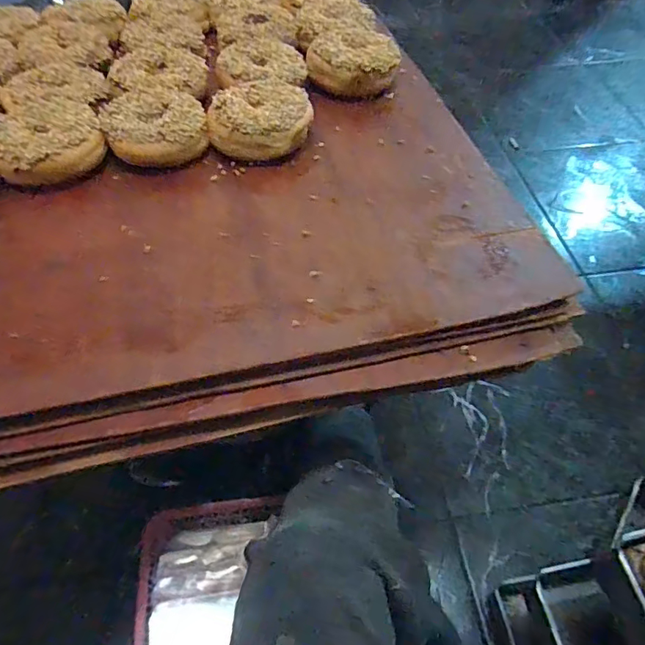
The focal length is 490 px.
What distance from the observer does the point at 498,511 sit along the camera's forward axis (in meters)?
0.71

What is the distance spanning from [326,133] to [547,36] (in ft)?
5.63

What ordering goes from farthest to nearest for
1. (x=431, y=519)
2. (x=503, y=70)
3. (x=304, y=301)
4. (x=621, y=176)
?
(x=503, y=70) > (x=621, y=176) > (x=431, y=519) > (x=304, y=301)

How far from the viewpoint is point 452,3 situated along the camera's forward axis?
1.97m

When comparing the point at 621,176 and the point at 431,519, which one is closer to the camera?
the point at 431,519

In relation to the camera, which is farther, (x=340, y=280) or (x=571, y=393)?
(x=571, y=393)

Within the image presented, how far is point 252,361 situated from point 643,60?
1948mm

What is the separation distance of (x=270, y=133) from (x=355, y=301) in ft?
0.60

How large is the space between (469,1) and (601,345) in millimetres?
1694

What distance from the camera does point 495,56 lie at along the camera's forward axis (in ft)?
5.37

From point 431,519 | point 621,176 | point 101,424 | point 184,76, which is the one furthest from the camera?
point 621,176

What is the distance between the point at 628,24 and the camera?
5.630 ft

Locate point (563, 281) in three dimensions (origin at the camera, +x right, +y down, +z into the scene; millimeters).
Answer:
(182, -31, 374)

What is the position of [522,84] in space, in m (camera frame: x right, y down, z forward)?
(0.608, -0.724, 1.491)

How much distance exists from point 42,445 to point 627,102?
1788 mm

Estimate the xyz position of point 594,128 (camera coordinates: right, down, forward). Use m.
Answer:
(0.767, -0.549, 1.389)

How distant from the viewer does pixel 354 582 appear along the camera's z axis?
30.3 centimetres

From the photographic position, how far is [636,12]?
1706 mm

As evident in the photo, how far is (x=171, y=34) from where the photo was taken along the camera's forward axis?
21.98 inches

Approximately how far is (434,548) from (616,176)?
1.03 meters

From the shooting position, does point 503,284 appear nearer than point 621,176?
Yes

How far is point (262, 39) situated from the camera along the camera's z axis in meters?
0.54

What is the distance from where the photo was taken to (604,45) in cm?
168.8
